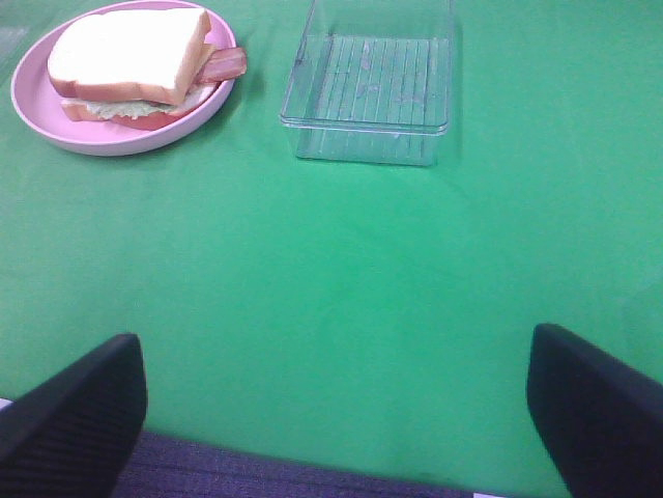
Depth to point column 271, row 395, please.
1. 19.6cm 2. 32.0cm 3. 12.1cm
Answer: 2
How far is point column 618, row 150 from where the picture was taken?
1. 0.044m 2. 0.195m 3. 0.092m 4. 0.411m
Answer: 4
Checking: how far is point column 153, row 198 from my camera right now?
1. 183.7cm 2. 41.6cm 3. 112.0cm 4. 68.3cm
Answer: 2
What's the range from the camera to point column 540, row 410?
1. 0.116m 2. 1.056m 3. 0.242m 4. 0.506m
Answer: 1
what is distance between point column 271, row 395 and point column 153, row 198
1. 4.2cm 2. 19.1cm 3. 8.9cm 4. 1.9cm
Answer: 2
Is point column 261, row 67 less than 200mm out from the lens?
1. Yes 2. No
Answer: 2
